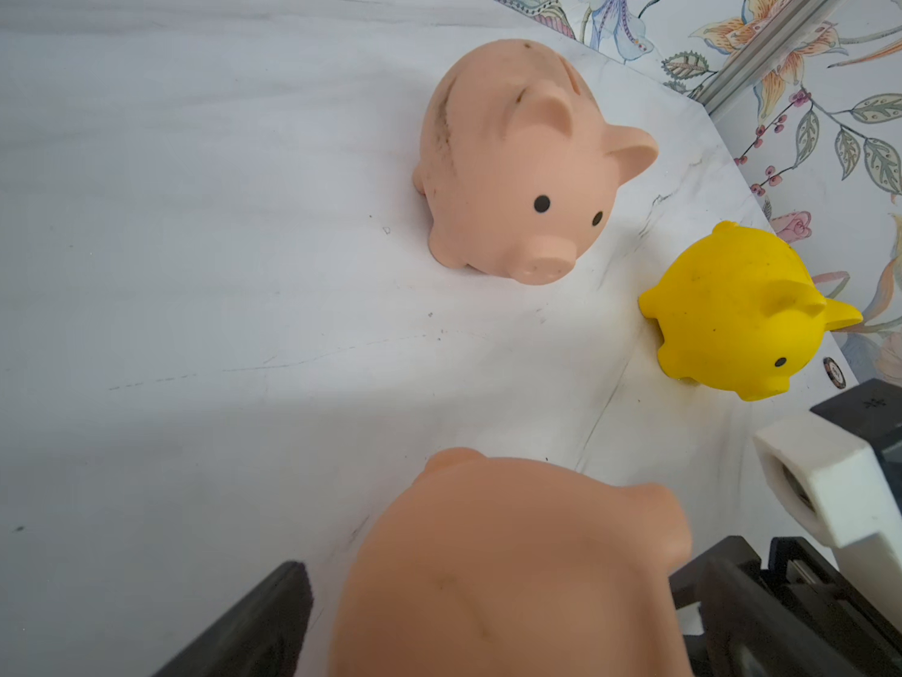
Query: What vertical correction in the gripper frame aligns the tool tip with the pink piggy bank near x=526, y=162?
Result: Up: 0.078 m.
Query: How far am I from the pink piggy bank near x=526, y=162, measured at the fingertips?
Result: Approx. 0.151 m.
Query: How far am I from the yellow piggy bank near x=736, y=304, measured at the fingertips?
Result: Approx. 0.237 m.
